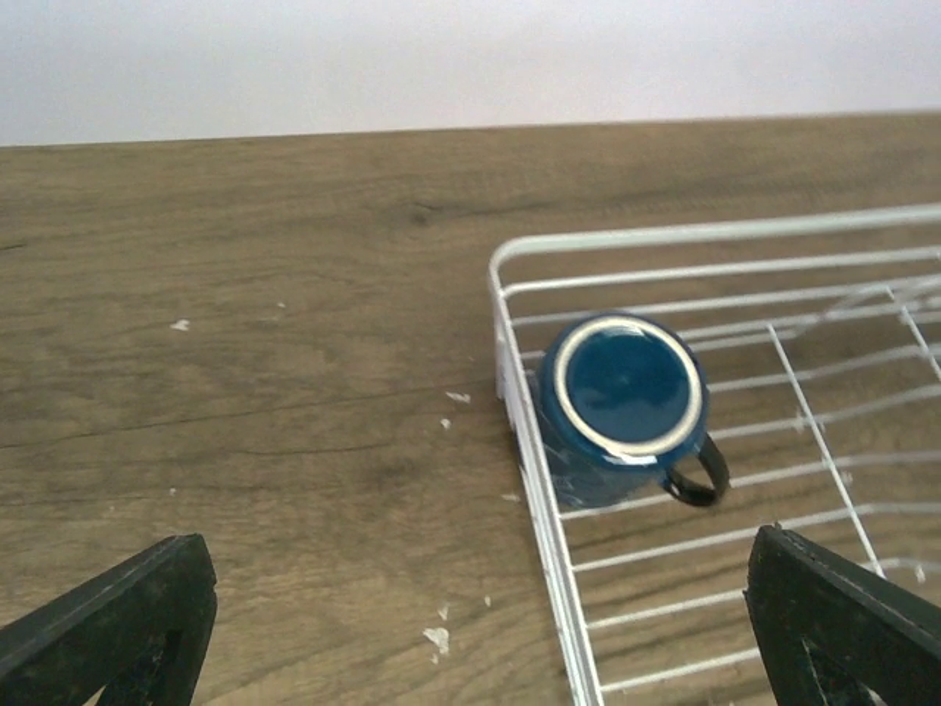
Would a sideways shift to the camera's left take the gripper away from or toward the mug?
away from
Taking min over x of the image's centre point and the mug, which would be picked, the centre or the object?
the centre
